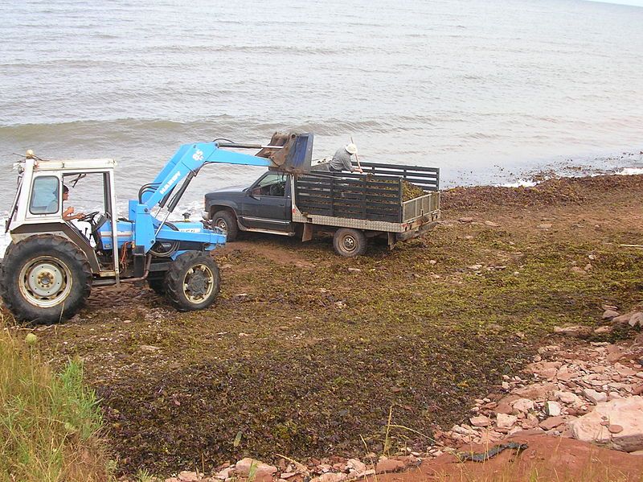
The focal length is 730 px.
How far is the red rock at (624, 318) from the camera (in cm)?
936.7
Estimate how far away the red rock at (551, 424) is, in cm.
688.7
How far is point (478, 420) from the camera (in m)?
7.145
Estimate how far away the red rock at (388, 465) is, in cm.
626.6
